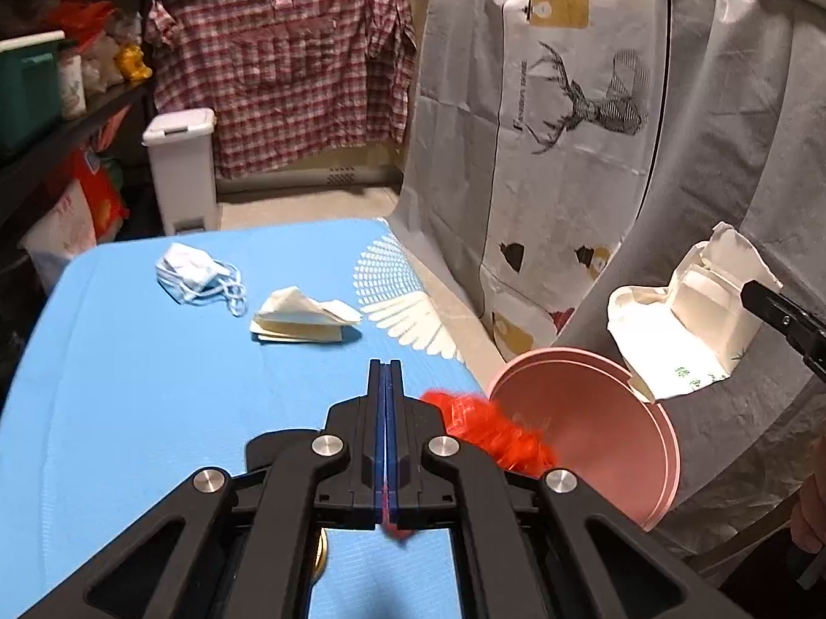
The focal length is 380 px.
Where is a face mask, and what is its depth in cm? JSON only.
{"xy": [189, 273], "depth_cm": 36.7}
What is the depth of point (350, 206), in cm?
125.6
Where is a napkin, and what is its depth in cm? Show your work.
Location: (288, 315)
Edge pixels: (255, 313), (360, 315)
Size in the image = sqrt((360 - 255)**2 + (315 - 313)**2) = 105 px
True size ~ 9.8 cm
Distance from the camera = focal length * true size / size in the image = 380 * 9.8 / 105 = 35.5 cm
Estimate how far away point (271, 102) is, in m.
1.026
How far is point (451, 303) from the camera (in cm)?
90.7
